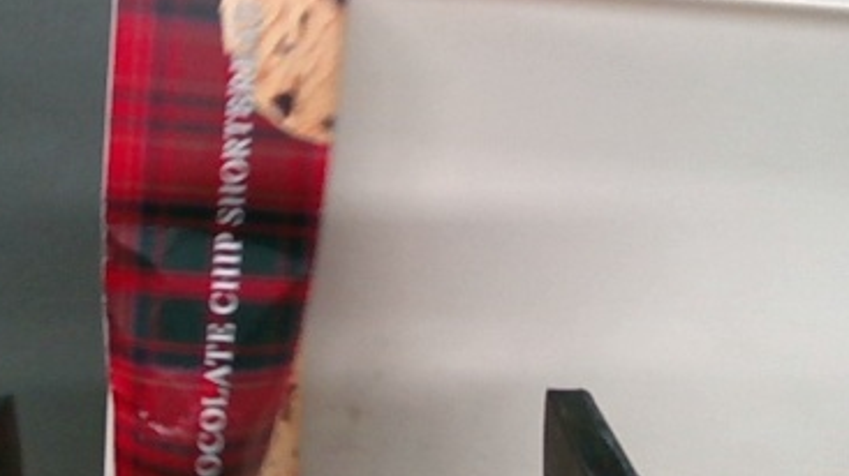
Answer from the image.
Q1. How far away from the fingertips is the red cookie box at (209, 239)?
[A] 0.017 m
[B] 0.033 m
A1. B

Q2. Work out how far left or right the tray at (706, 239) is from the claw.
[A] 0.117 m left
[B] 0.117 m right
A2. B

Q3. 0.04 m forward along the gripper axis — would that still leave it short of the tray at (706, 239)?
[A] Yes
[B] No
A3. A

